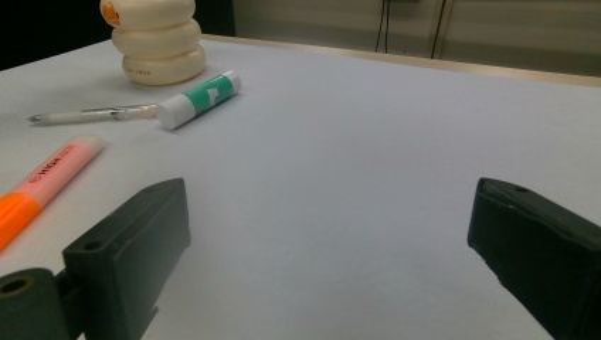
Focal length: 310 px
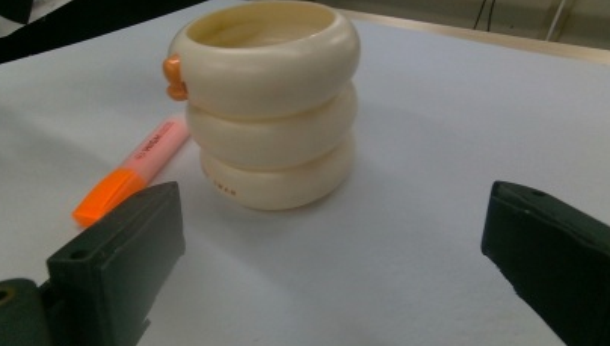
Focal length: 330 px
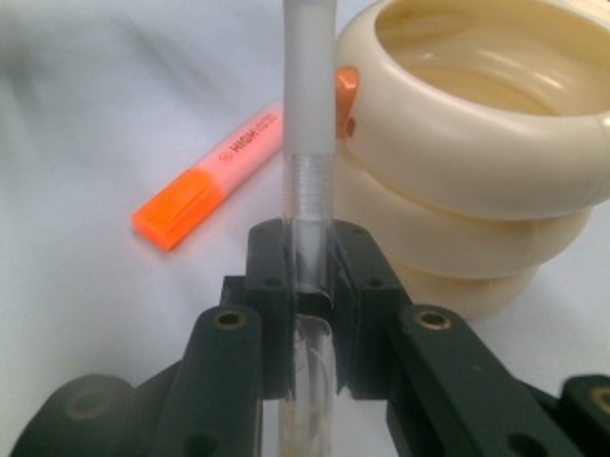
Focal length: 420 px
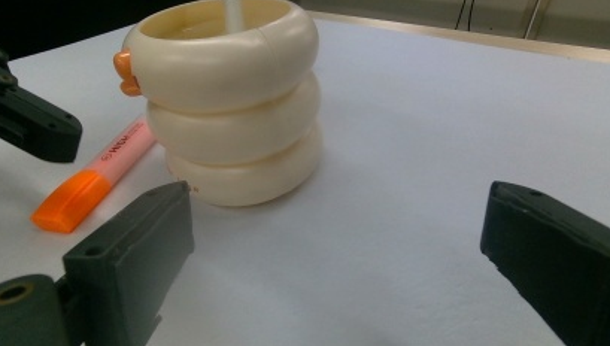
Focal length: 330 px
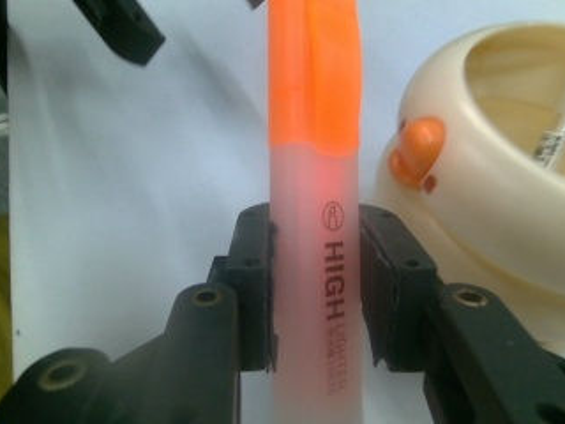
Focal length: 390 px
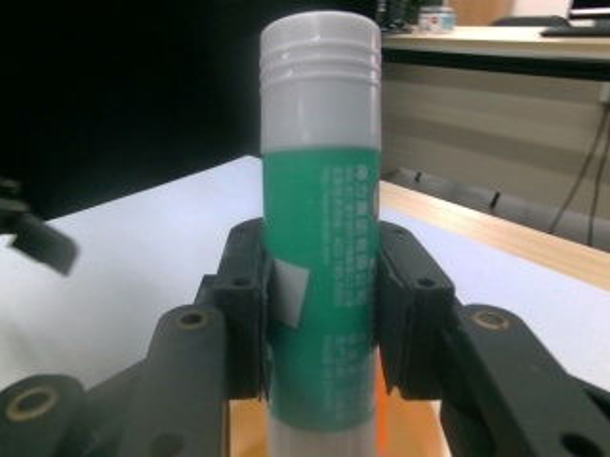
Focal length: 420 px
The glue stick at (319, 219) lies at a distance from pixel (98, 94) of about 650 mm.
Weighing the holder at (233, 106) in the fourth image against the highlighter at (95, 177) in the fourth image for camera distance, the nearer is the holder.
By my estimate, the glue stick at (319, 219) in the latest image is 87 mm from the camera.
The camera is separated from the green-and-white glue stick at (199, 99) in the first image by 297 mm.
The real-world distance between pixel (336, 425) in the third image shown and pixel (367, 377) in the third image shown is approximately 89 mm.
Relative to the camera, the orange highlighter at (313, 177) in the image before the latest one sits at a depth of 84 mm.
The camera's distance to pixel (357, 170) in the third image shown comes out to 139 mm.
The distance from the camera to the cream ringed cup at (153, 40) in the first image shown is 338 mm.
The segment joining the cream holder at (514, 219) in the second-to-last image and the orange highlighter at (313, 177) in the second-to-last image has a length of 52 mm.
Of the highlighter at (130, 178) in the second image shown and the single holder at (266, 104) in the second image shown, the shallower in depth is the single holder.
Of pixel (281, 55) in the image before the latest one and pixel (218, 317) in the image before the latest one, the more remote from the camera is pixel (281, 55) in the image before the latest one.
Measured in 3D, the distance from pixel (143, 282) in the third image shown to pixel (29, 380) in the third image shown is 55 mm.
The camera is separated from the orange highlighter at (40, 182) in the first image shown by 210 mm.
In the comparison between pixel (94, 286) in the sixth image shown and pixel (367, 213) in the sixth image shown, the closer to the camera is pixel (367, 213) in the sixth image shown.
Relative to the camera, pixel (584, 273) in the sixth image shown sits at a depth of 394 mm.
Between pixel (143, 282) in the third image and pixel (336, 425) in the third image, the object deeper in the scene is pixel (143, 282) in the third image.
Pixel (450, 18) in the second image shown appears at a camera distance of 1342 mm.
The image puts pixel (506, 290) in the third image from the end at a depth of 146 mm.
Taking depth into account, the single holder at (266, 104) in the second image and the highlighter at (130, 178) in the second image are 122 mm apart.
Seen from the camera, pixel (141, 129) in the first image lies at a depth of 290 mm.
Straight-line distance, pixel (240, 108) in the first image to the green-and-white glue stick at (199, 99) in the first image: 41 mm.
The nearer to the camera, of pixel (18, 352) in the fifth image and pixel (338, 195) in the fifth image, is pixel (338, 195) in the fifth image.
